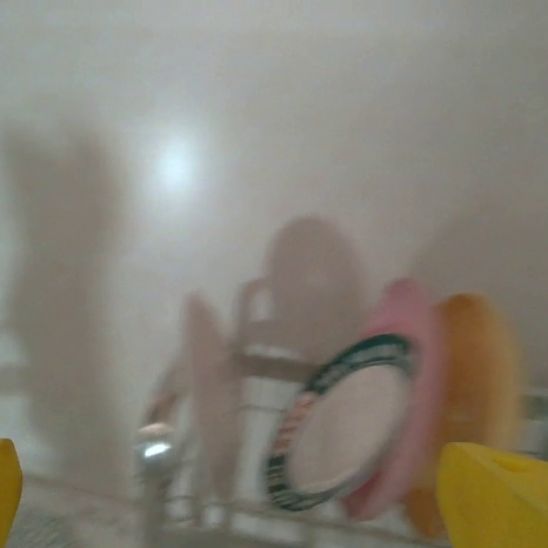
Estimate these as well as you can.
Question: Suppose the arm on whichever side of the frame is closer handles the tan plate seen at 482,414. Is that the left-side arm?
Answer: No.

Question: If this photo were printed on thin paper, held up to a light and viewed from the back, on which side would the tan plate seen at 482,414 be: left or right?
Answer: Left.

